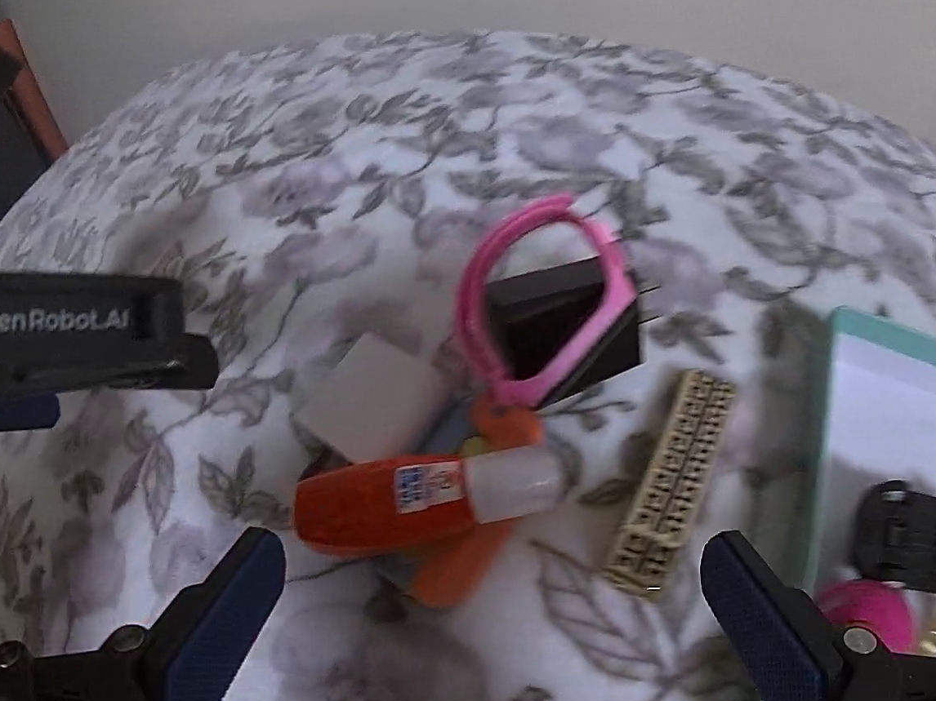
**Question:** I need to know which of the orange bottle at (413, 500) and the floral blanket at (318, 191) is farther from the camera. Answer in a sentence.
**Answer:** It's the floral blanket.

**Question:** Compared to 5.3 centimeters, is the orange bottle at (413, 500) wider?
**Answer:** no

**Question:** Could you tell me whether the pink strap would fit into a gap 10 centimeters wide?
**Answer:** yes

